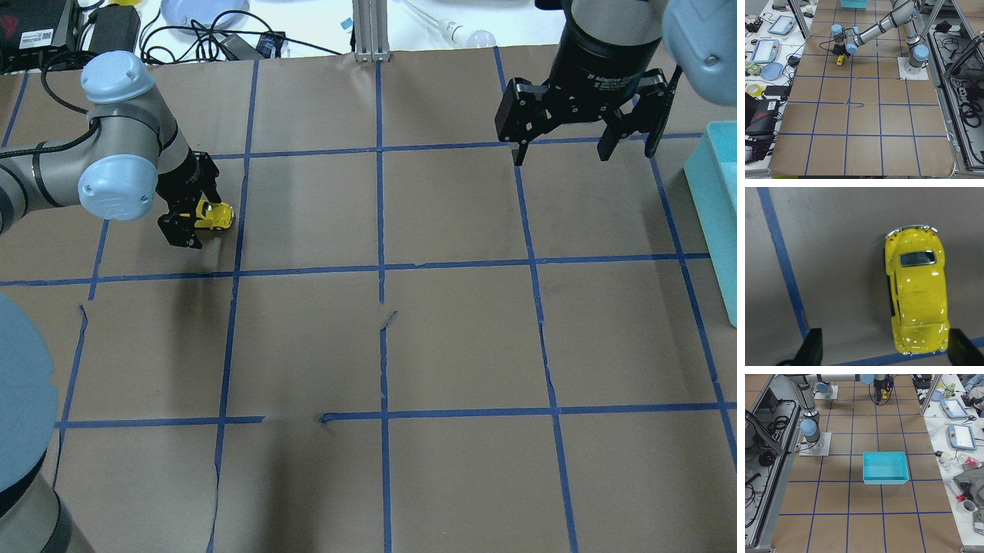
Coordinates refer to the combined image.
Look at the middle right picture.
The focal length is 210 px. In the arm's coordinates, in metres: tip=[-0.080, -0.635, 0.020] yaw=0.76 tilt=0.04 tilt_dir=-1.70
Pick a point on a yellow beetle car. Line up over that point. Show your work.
Yellow beetle car: pixel (917, 294)
Where the gripper would land: (881, 317)
Error right in the picture ≈ 0.025 m
Error up in the picture ≈ 0.032 m
Picture right, in the arm's axes = (cos(yaw), sin(yaw)) = (cos(0.76), sin(0.76)) = (0.725, 0.689)
Picture up, in the arm's axes = (-sin(yaw), cos(yaw)) = (-0.689, 0.725)
Move = error right · picture right + error up · picture up = 0.025 · (0.725, 0.689) + 0.032 · (-0.689, 0.725) = (-0.004, 0.040) m
New position = tip + move = (-0.080, -0.635) + (-0.004, 0.040) = (-0.084, -0.595) m
Distance to move = √((-0.004)² + 0.040²) = 0.040 m
Lined up before the move (within 0.02 m)? 0.040 ≥ 0.02, so no
